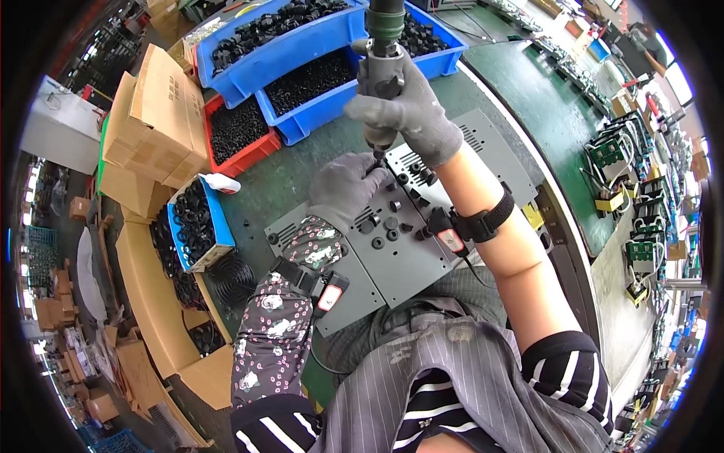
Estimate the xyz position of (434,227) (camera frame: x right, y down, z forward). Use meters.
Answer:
(0.089, -0.007, 0.285)

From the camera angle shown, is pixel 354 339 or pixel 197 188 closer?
pixel 197 188

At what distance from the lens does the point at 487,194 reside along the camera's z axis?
22.1cm

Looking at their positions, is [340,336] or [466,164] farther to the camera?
[340,336]

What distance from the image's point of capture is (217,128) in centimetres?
35.7

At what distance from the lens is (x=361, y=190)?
0.311 metres

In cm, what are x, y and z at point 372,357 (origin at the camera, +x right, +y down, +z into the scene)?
(1.2, 16.7, 28.1)

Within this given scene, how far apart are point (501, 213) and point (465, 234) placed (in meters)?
0.056

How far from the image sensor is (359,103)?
0.163 meters

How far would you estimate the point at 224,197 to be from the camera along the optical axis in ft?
1.251

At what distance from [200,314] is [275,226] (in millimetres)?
540

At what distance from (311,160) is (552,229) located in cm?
54.2

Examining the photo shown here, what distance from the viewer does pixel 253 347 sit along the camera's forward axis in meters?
0.232

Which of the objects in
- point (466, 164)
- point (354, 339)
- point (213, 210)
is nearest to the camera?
point (466, 164)

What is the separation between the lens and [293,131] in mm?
354

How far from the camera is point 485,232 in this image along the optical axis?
0.239 meters

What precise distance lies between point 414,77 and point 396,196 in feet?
0.650

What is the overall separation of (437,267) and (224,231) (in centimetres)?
36.1

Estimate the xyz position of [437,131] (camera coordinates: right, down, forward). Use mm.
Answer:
(67, -93, 191)

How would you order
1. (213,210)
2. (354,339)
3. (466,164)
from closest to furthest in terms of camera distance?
(466,164) → (213,210) → (354,339)

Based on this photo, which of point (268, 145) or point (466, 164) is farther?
point (268, 145)

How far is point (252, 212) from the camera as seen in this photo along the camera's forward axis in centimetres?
37.9

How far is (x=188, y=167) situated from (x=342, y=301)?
369mm
